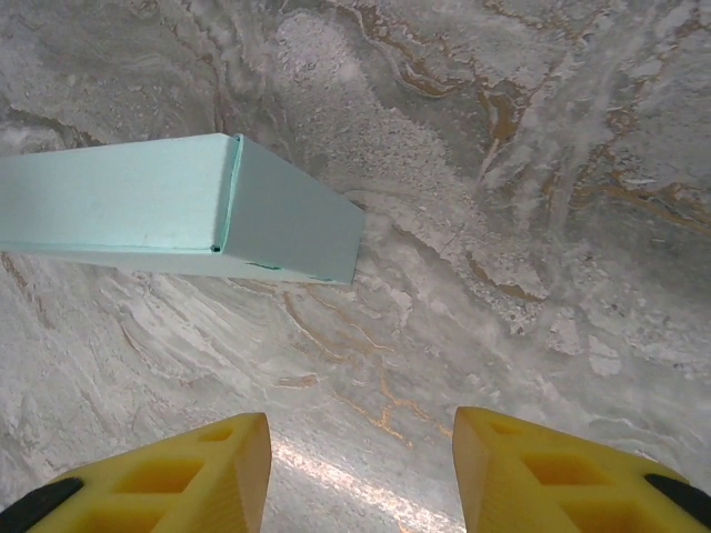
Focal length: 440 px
[request] From this vantage point, how far off is the point at [472, 481]?
A. 0.081 metres
B. 0.156 metres
[reply] A
[request] distance the point at [209, 472] and the point at [261, 366]
A. 0.643 metres
B. 0.186 metres
C. 0.100 metres
D. 0.346 metres
[reply] B
[request] Along the viewing direction, how far away is the point at [209, 472]?
A. 0.067 metres
B. 0.127 metres
[reply] A
[request] Now find how far the point at [587, 470] is from the point at [350, 144].
A. 0.044 metres
B. 0.095 metres
C. 0.205 metres
[reply] C
[request] For this image, determine the depth of the point at [350, 144].
A. 0.514 metres
B. 1.089 metres
C. 0.242 metres
D. 0.114 metres
[reply] C
[request] For this photo, is the point at [587, 470] or the point at [261, 366] closer to the camera?
A. the point at [587, 470]
B. the point at [261, 366]
[reply] A
[request] The point at [661, 382] vs the point at [119, 342]: is the first one nearer the camera?
A. No
B. Yes
[reply] B
